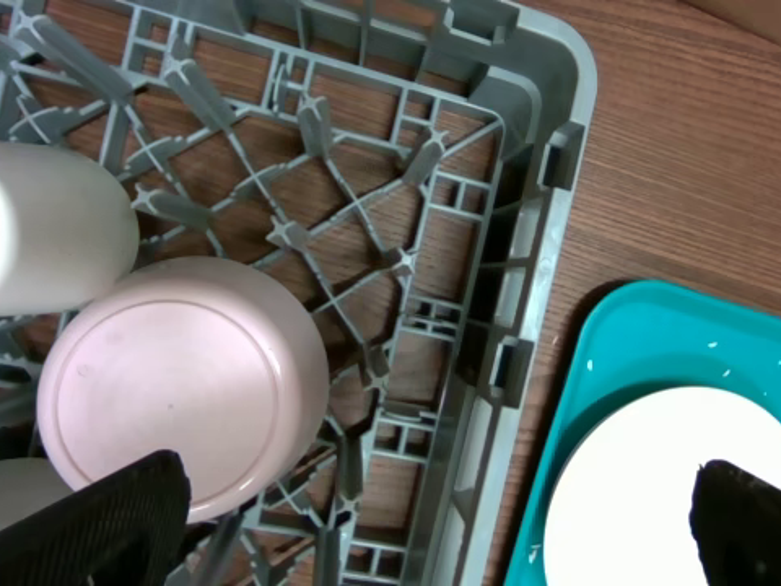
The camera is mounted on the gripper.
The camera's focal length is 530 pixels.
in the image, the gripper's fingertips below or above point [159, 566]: above
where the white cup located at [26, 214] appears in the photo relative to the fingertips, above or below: above
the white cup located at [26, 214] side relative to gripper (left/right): left
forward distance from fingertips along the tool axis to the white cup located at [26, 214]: 0.10 m
